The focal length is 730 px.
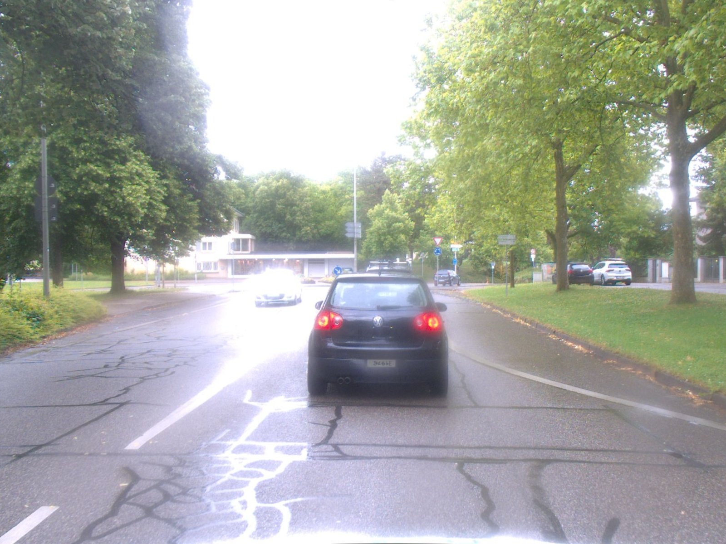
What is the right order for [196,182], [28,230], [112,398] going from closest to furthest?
[112,398], [28,230], [196,182]

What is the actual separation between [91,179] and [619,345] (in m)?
25.9

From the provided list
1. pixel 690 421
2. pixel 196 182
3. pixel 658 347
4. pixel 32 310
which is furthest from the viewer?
pixel 196 182

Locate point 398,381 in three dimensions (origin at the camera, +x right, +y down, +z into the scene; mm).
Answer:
(402, 1189, 8358)

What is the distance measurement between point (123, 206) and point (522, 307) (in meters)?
18.2

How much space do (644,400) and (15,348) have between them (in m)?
12.7

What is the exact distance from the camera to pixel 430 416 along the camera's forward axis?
776 cm

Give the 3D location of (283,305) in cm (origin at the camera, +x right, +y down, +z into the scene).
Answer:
(-341, 136, 3163)

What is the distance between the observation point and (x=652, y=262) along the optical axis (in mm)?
56712

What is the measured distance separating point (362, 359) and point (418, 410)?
0.84 m

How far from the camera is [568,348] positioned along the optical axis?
15.2 meters

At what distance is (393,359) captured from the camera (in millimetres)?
8345

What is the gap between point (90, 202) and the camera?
1306 inches

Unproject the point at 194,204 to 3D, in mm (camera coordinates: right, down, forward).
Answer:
(-9383, -3581, 41189)

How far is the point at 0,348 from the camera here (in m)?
14.7

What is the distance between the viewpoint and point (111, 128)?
47.5 feet

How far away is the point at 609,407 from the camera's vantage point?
336 inches

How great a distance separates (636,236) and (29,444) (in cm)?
5802

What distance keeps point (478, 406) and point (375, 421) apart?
50.6 inches

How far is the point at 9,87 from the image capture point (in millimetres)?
16565

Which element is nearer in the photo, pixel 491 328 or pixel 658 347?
pixel 658 347

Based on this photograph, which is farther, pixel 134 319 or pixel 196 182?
pixel 196 182

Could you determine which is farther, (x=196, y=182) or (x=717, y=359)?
(x=196, y=182)
